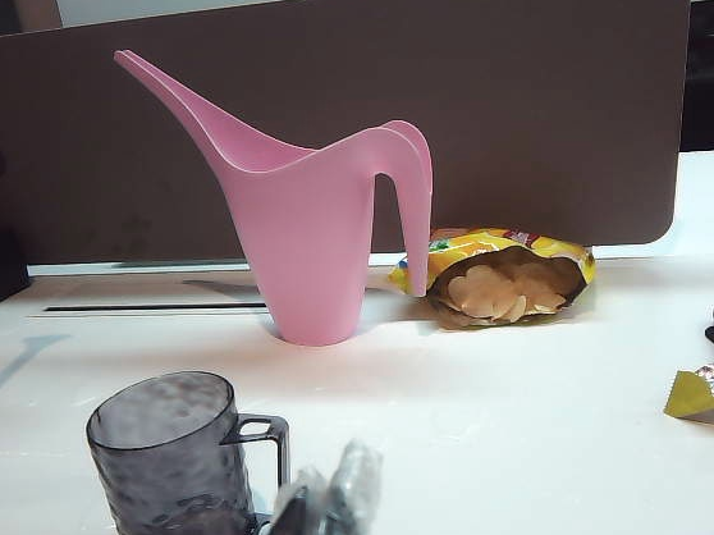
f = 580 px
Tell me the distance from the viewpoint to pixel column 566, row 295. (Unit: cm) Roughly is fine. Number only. 59
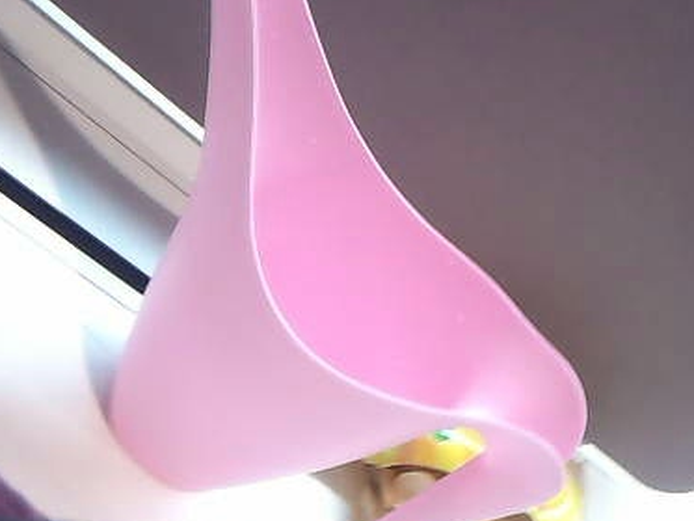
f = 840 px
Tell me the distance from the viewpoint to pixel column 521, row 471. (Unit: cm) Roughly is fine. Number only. 37
